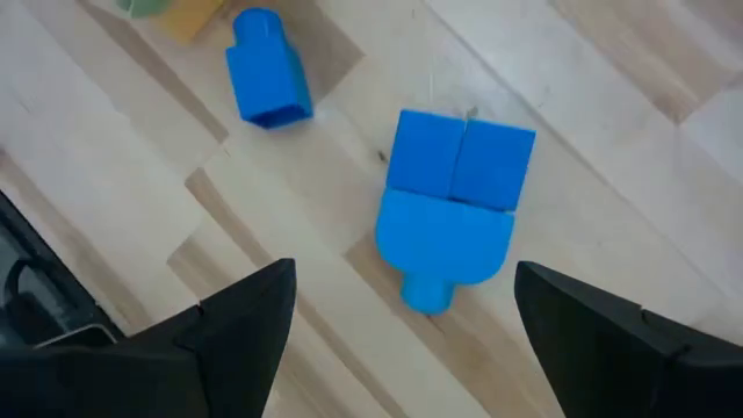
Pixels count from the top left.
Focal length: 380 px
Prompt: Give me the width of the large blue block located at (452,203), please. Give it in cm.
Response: I'd estimate 5.8 centimeters.

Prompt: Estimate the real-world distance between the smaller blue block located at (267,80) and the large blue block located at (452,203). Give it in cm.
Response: It's about 11.1 centimeters.

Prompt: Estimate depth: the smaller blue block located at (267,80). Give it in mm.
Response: Its depth is about 191 millimeters.

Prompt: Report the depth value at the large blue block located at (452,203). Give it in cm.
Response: I'd say 17.6 centimeters.

